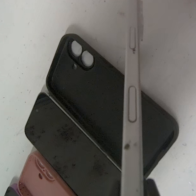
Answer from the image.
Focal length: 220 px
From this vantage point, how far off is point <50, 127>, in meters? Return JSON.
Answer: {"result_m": 0.274}
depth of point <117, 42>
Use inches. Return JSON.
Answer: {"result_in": 8.2}
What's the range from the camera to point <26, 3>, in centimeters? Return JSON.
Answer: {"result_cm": 27.4}
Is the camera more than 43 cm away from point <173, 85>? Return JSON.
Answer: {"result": false}
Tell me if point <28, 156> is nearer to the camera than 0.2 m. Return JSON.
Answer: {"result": false}
